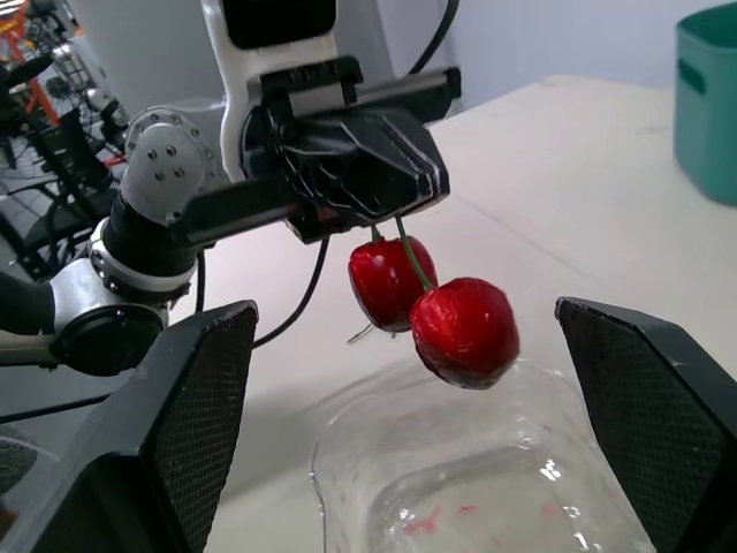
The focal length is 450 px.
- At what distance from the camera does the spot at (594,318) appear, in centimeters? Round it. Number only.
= 9
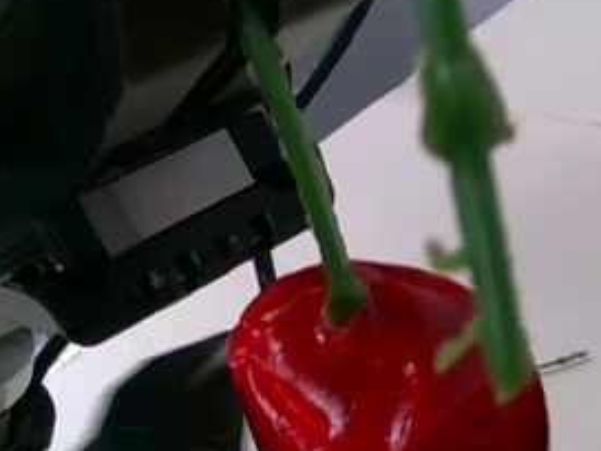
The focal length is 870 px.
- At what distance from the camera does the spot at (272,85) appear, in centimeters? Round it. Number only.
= 7
